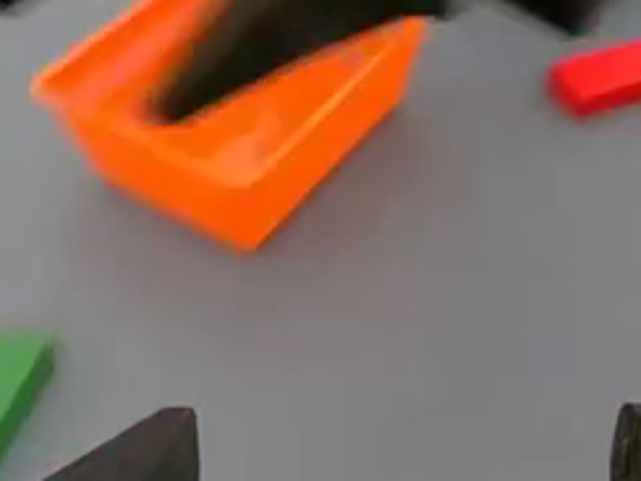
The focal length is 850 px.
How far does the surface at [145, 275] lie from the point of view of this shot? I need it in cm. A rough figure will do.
36 centimeters

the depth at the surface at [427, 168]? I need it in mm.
403 millimeters

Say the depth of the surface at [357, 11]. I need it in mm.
202 millimeters

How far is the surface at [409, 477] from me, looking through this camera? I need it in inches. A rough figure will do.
12 inches

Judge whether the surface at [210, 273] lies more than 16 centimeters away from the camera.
Yes

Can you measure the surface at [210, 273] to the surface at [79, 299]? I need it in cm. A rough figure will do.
6 centimeters

